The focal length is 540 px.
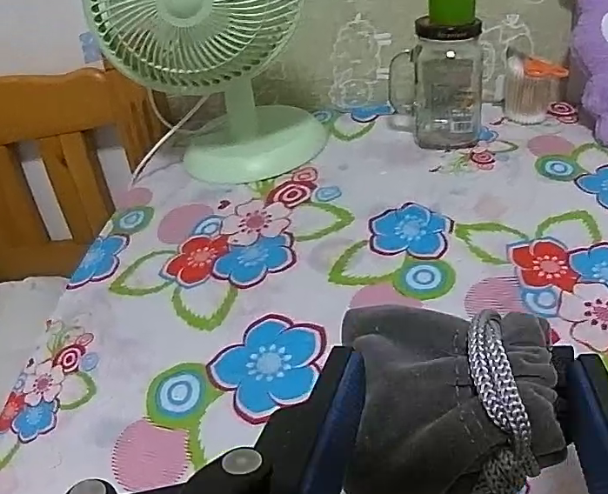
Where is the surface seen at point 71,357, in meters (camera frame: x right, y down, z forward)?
(-0.192, 0.086, 0.398)

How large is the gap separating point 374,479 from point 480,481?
23 millimetres

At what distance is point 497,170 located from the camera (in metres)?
0.525

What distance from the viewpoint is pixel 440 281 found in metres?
0.404

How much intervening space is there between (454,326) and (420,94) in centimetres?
47.9

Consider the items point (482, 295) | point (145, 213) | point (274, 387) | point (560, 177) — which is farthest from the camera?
point (145, 213)

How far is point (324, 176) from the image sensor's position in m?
0.564

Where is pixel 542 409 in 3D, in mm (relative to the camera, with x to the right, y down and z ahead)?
(47, 34, 99)

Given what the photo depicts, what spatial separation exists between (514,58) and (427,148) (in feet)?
0.537

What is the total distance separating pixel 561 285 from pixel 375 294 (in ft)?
0.473

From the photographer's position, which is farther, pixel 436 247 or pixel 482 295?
pixel 436 247

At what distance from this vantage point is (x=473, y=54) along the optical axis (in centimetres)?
51.3

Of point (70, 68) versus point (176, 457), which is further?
point (70, 68)

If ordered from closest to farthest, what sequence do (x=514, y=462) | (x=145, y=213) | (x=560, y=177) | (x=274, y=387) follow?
1. (x=514, y=462)
2. (x=274, y=387)
3. (x=560, y=177)
4. (x=145, y=213)

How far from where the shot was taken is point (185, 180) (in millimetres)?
604

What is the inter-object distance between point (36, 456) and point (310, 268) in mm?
267

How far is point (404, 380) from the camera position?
0.112 meters

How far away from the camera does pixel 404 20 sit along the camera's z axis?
63.1 centimetres

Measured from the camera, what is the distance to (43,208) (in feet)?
2.804

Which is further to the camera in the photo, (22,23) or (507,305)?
(22,23)

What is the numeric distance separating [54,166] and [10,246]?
8.73 inches

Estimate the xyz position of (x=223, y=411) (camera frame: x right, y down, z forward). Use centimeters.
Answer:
(-5.7, 10.6, 34.0)

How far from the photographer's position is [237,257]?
1.550 ft
